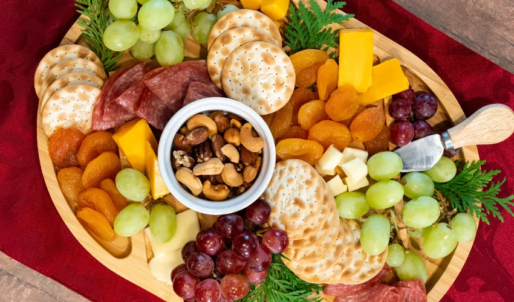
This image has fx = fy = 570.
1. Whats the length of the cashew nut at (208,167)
Probably 2.3 cm.
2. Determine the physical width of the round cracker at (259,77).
Close to 6.0 cm.
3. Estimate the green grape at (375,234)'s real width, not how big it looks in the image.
2.3 cm wide.
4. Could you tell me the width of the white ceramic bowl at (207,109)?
About 8.8 cm.
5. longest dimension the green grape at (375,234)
Somewhere around 3.3 cm.
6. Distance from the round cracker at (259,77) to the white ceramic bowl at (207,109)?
~5.4 cm
